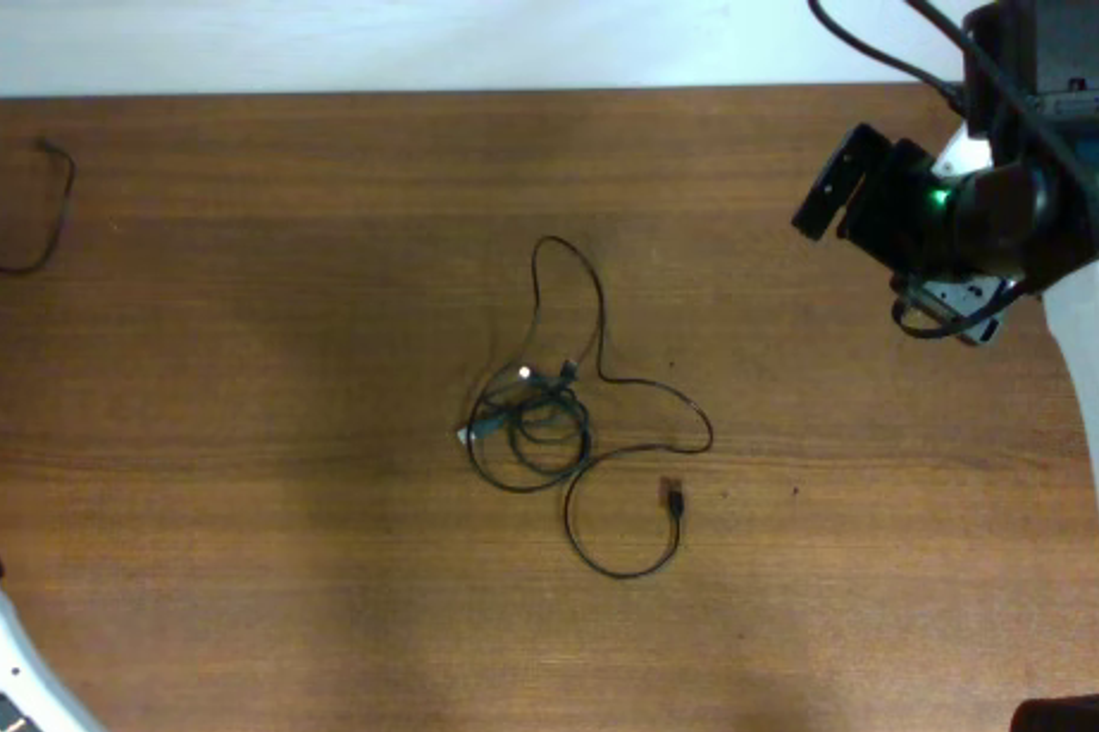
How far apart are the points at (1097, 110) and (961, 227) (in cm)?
8.1
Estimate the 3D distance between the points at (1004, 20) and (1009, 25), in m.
0.003
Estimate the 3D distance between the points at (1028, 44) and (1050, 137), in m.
0.068
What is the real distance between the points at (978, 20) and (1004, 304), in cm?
19.0
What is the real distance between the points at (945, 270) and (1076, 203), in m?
0.148
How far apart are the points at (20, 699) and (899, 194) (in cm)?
58.7
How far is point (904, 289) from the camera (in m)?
0.632
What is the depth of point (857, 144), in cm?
62.9
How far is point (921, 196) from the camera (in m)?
0.597
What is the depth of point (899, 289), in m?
0.636
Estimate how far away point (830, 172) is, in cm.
62.7
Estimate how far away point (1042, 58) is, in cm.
49.2
